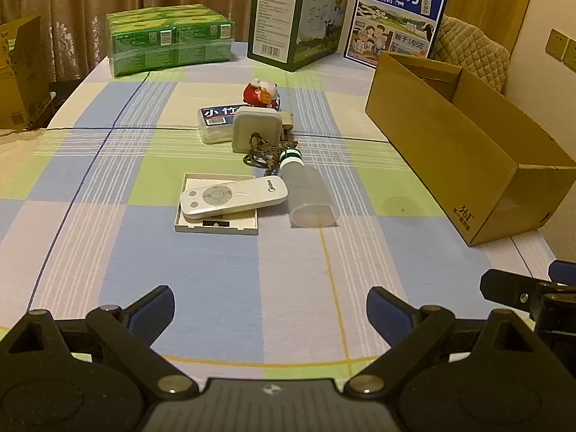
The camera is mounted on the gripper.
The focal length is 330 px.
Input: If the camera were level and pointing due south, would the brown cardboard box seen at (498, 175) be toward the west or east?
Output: West
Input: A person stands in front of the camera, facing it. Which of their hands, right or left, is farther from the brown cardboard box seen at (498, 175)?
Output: Right
